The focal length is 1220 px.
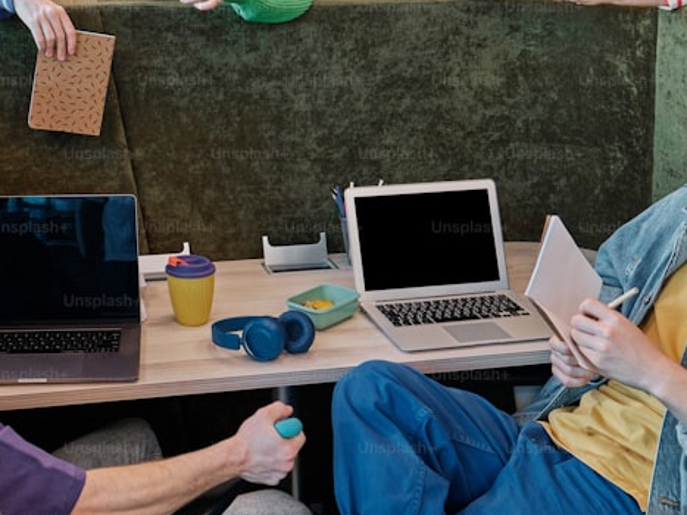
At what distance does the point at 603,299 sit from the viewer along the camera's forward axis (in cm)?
210

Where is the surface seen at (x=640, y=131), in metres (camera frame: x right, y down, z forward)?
(0.64, -0.27, 2.63)

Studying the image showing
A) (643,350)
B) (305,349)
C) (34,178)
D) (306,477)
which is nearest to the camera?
(643,350)

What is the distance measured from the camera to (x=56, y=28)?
2265mm

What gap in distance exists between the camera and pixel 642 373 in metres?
1.65

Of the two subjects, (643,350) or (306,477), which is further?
(306,477)

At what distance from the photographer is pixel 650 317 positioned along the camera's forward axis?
1938 millimetres

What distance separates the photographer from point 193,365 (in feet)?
6.60

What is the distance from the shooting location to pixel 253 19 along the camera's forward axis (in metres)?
2.45

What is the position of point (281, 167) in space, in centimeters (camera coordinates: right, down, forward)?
(-13, -19, 257)

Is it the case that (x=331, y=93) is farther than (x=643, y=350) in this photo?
Yes

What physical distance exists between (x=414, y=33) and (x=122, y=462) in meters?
1.07

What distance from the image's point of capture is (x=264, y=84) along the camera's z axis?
251cm

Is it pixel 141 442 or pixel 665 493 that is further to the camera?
pixel 141 442

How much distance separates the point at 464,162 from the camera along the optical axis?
265 centimetres

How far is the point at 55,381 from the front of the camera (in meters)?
1.95

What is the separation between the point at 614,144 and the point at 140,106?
1.02 meters

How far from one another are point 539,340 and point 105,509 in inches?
35.3

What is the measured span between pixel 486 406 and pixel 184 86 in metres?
0.93

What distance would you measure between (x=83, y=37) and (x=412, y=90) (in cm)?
70

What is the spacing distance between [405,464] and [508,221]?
103cm

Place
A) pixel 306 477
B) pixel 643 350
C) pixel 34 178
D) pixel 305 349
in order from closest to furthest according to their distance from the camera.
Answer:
pixel 643 350 → pixel 305 349 → pixel 34 178 → pixel 306 477

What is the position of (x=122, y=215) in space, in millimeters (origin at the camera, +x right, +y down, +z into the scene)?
(-386, -74, 2121)
